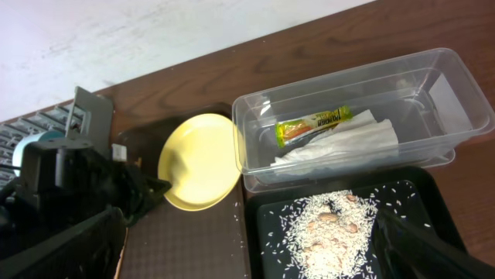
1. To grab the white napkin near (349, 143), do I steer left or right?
right
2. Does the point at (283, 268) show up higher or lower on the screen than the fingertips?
lower
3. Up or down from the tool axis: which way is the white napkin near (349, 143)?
down
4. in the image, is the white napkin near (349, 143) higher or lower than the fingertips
higher
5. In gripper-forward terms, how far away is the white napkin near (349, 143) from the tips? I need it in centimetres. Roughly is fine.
29
